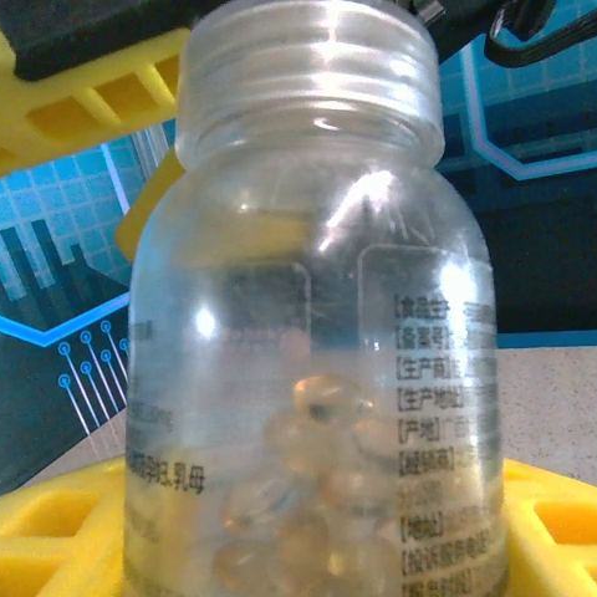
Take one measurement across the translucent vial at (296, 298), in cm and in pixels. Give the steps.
Physical span: about 4.4 cm
Endpoints: (131, 298), (494, 298)
Span in the image = 494 - 131 = 363 px
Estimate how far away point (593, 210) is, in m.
0.57
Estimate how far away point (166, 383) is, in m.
0.05
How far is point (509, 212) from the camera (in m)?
0.61
